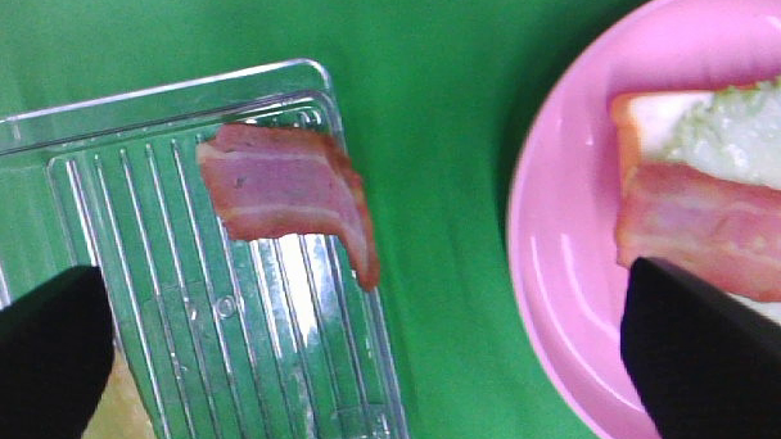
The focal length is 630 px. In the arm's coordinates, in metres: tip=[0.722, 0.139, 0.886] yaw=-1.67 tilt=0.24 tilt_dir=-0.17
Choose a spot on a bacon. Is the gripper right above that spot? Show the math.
Bacon: pixel (276, 181)
Going straight down, the gripper lands at: (354, 173)
Gap right in the picture ≈ -0.033 m
Gap up in the picture ≈ -0.005 m
Picture right, in the arm's axes = (cos(yaw), sin(yaw)) = (cos(-1.67), sin(-1.67)) = (-0.099, -0.995)
Picture up, in the arm's axes = (-sin(yaw), cos(yaw)) = (0.995, -0.099)
Move = gap right × picture right + gap up × picture up = -0.033 × (-0.099, -0.995) + (-0.005) × (0.995, -0.099) = (-0.002, 0.033) m
Target = tip + move = (0.722, 0.139) + (-0.002, 0.033) = (0.720, 0.172) m
Length of the move = √((-0.002)² + 0.033²) = 0.033 m
Lined up (within 0.02 m)? 0.033 ≥ 0.02, so no
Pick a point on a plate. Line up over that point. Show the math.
Plate: pixel (708, 34)
Going straight down, the gripper lands at: (354, 173)
Gap right in the picture ≈ 0.147 m
Gap up in the picture ≈ 0.060 m
Picture right, in the arm's axes = (cos(yaw), sin(yaw)) = (cos(-1.67), sin(-1.67)) = (-0.099, -0.995)
Picture up, in the arm's axes = (-sin(yaw), cos(yaw)) = (0.995, -0.099)
Move = gap right × picture right + gap up × picture up = 0.147 × (-0.099, -0.995) + 0.060 × (0.995, -0.099) = (0.045, -0.152) m
Target = tip + move = (0.722, 0.139) + (0.045, -0.152) = (0.767, -0.013) m
Length of the move = √(0.045² + (-0.152)²) = 0.159 m
Lined up before moving (within 0.02 m)? 0.159 ≥ 0.02, so no
